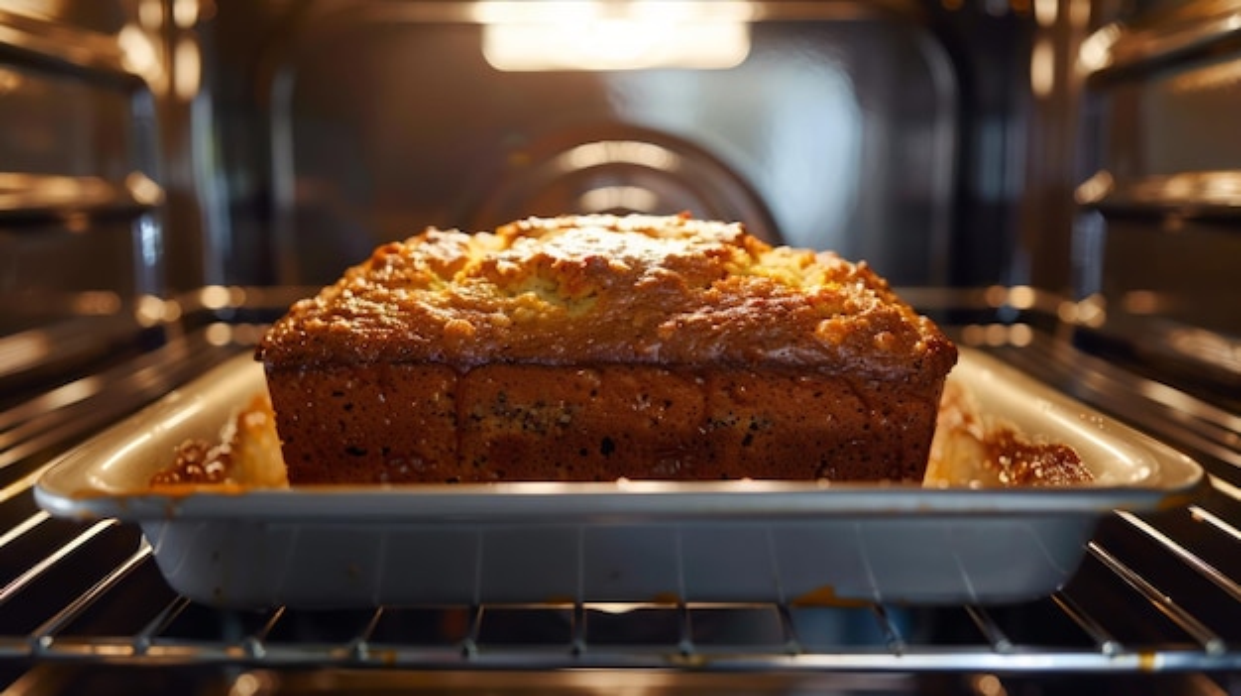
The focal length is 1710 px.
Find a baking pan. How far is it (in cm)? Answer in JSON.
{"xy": [615, 524], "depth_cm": 50.6}
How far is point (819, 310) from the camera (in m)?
0.598
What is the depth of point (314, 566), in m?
0.510
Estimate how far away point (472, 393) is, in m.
0.596
